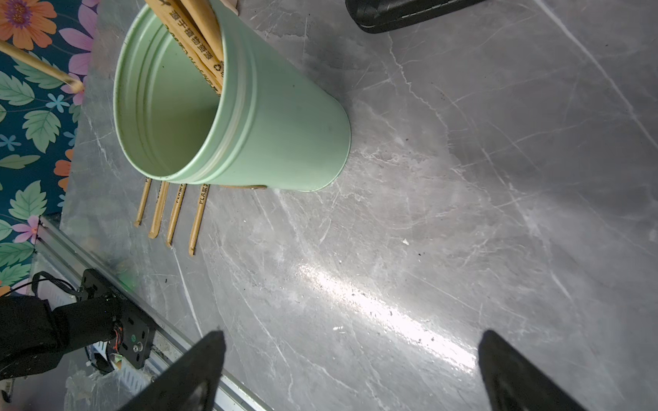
depth check: the spot at pixel (493, 5) beyond the spot at pixel (601, 375)? Return a boolean.
True
Need depth of the spot at pixel (645, 360) from the camera. Give it in mm. Just the number.
169
Which is at a greater distance from the camera, the spot at pixel (401, 385) or the spot at pixel (552, 335)?
spot at pixel (401, 385)
Depth to the spot at pixel (550, 120), please. Give it in mm. Just the number.
193
